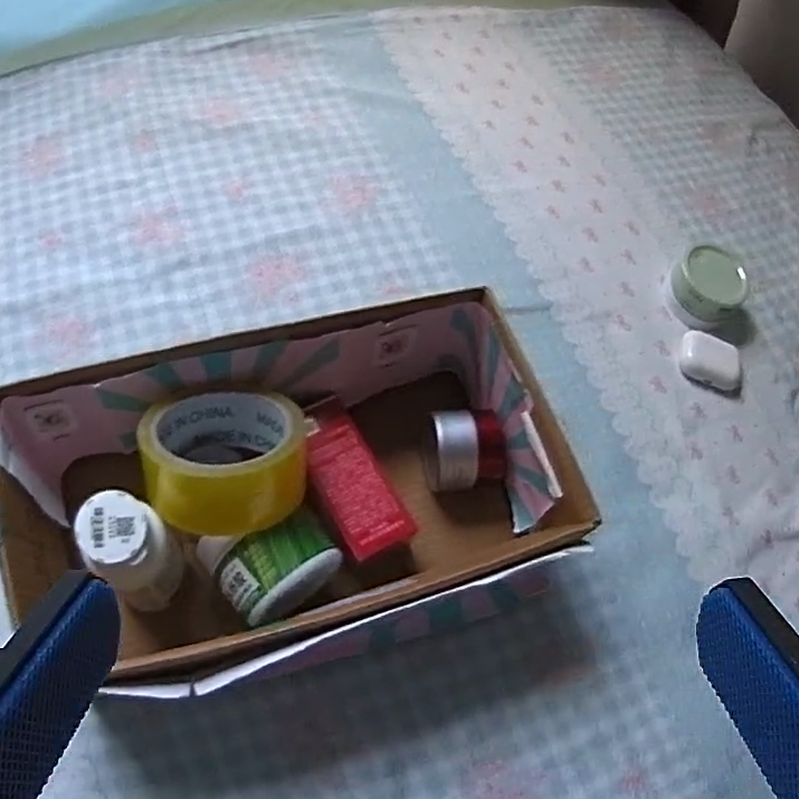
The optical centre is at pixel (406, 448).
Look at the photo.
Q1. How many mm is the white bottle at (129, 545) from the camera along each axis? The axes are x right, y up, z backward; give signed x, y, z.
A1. (-138, -79, -311)

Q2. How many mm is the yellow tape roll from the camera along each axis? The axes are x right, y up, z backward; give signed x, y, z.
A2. (-119, -57, -345)

